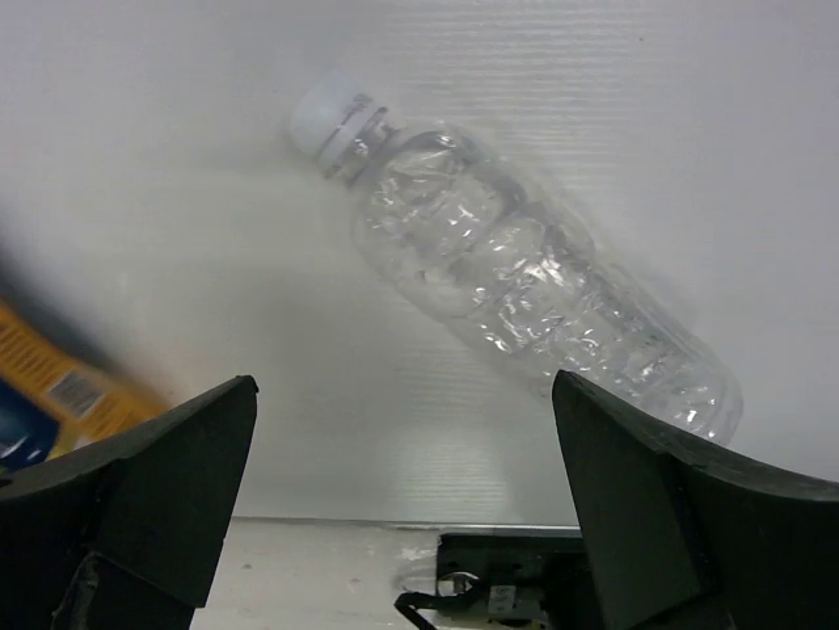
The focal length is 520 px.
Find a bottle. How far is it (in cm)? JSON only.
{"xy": [490, 256], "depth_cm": 24.0}
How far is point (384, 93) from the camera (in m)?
0.208
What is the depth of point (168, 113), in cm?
21.3
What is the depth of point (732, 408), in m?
0.276
